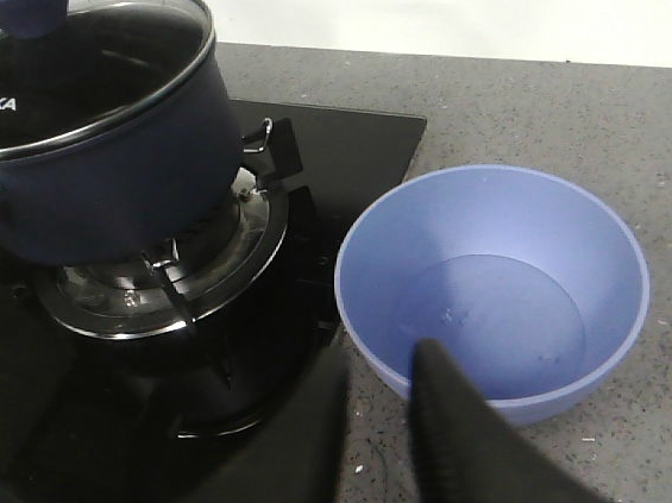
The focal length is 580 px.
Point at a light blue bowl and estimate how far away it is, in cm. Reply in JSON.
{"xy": [502, 263], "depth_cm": 35.6}
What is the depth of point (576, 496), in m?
0.07
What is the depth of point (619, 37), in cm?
51.1
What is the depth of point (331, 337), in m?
0.35
